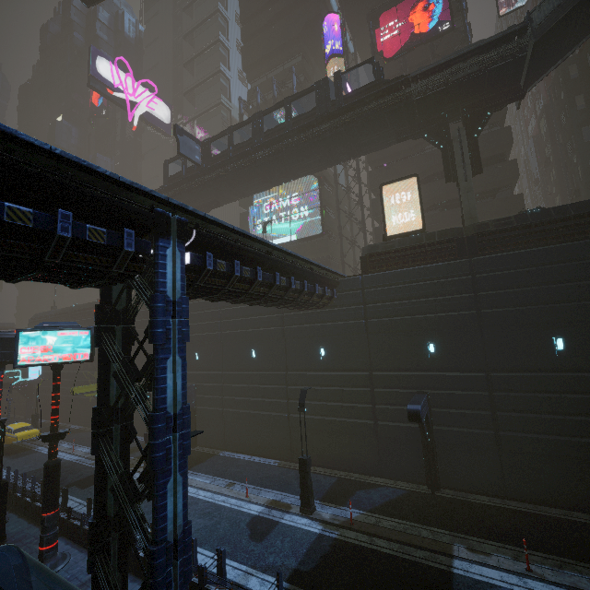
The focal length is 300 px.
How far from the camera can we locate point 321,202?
32281 mm

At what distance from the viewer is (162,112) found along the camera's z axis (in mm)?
52938

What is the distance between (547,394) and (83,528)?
2172 cm

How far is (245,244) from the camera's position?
11031mm

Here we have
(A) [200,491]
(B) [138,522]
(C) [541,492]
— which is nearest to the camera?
(B) [138,522]

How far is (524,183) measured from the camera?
43250 mm

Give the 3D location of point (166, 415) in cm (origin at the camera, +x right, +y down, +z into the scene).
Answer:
(-327, 306, 751)

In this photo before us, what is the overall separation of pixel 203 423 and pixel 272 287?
17125 mm

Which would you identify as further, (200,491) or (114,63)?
(114,63)

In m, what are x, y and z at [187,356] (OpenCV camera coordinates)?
(-9.41, 5.37, 25.86)

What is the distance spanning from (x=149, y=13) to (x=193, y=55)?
2150 centimetres

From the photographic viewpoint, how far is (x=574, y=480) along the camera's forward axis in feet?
43.2

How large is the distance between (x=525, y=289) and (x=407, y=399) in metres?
8.25

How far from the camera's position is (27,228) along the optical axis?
18.5 feet

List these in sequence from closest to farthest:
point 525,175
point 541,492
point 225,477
1. point 541,492
2. point 225,477
3. point 525,175

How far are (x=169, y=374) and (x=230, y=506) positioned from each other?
11404 mm

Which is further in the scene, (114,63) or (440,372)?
(114,63)

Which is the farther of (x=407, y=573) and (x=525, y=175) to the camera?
(x=525, y=175)

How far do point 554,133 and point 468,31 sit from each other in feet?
47.5

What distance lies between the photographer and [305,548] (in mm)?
11734

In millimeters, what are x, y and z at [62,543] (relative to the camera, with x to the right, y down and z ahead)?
(-10258, 10948, 13000)

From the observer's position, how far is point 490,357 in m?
15.1

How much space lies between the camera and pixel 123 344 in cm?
934
